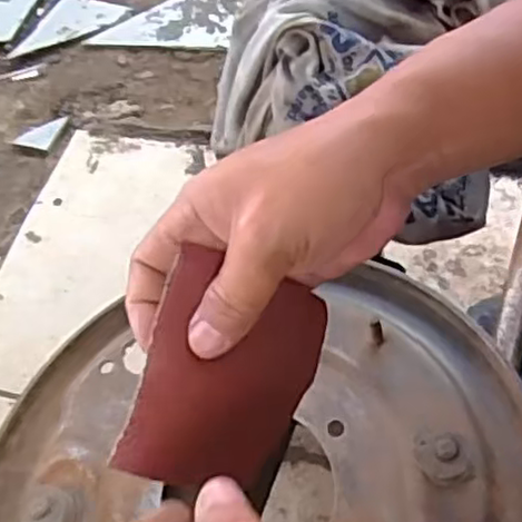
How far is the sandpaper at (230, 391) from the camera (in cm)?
32.8
